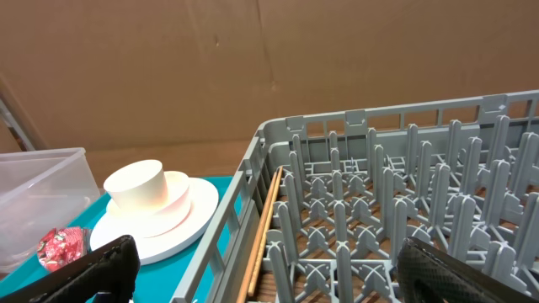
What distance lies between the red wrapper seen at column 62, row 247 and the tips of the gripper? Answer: about 16.2 inches
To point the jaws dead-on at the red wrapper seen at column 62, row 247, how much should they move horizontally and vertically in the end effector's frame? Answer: 11.2 inches to the left, 8.1 inches down
